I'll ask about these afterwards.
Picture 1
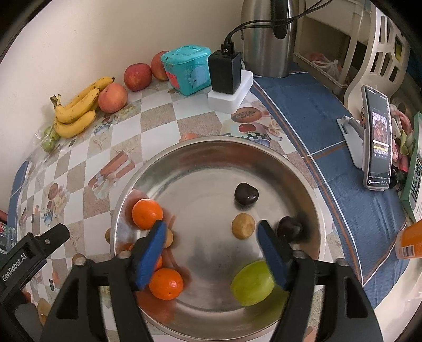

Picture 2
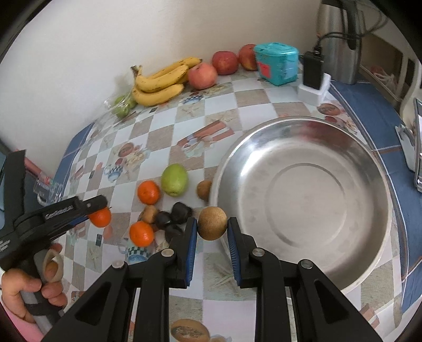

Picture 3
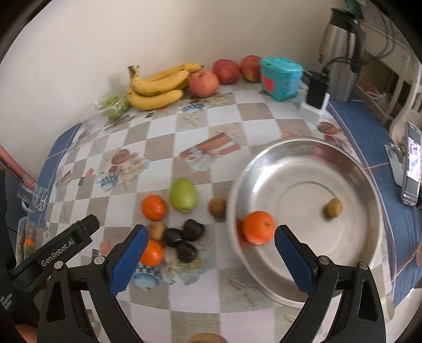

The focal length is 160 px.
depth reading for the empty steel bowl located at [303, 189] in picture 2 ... 184mm
